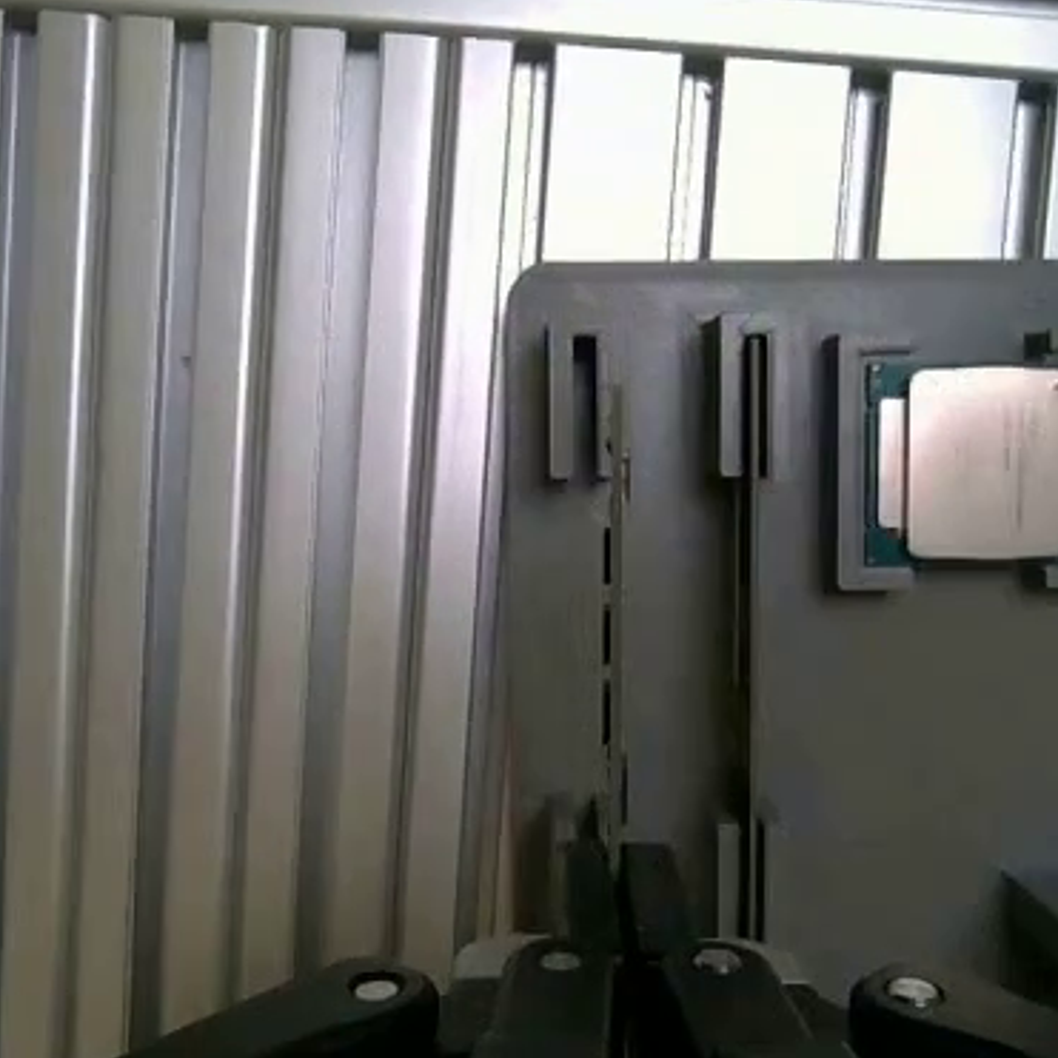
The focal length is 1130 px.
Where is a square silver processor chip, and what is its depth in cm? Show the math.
Position in the image: (993, 432)
Endpoints: (990, 560), (996, 367)
Size in the image = sqrt((996 - 990)^2 + (560 - 367)^2) = 193 px
Physical size ≈ 4.3 cm
Distance = focal length * physical size / size in the image = 1130 * 4.3 / 193 = 25.2 cm
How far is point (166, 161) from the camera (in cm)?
26.3
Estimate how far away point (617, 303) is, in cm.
25.8
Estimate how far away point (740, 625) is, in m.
0.257
